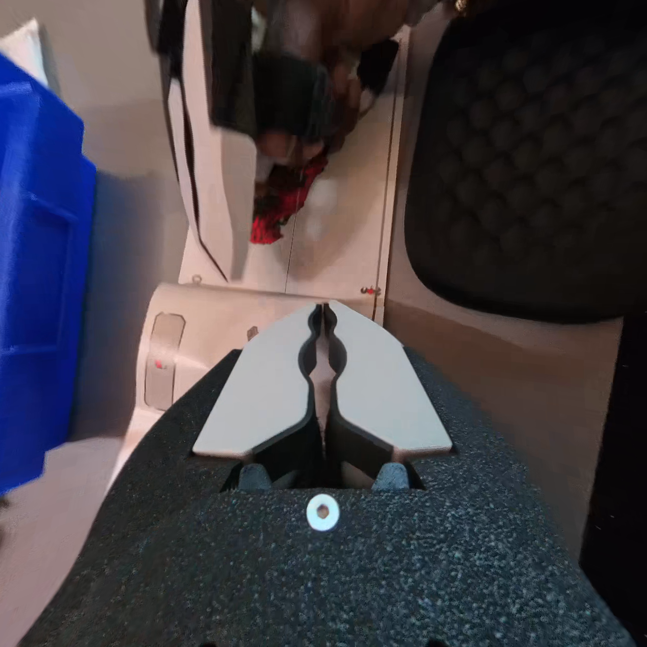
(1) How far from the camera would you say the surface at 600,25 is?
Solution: 13.5 cm
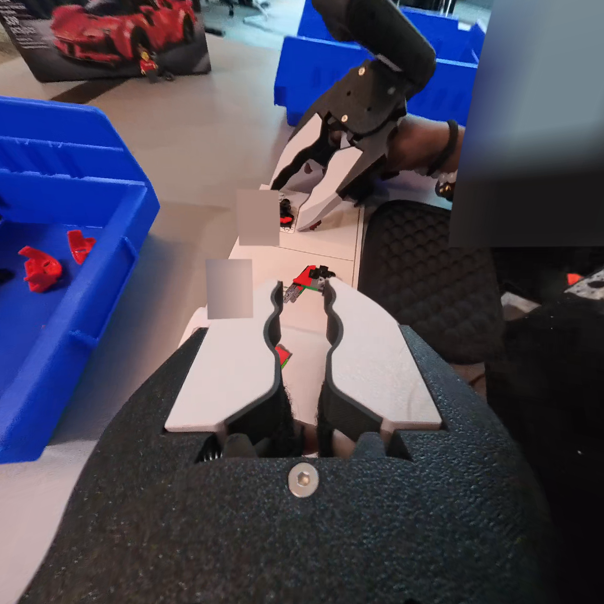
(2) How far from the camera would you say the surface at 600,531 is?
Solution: 12.9 cm
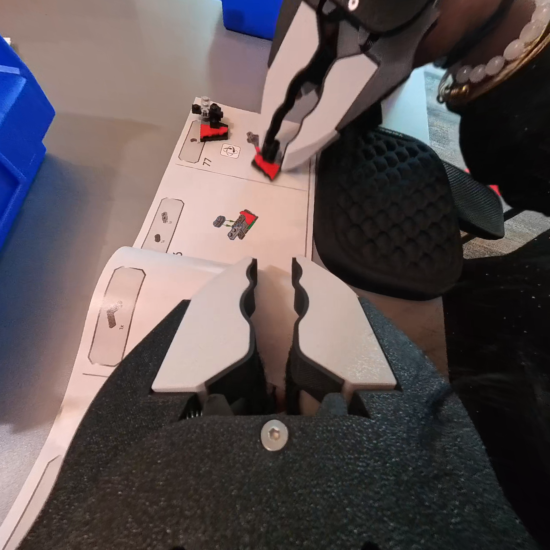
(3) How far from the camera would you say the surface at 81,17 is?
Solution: 25.4 cm
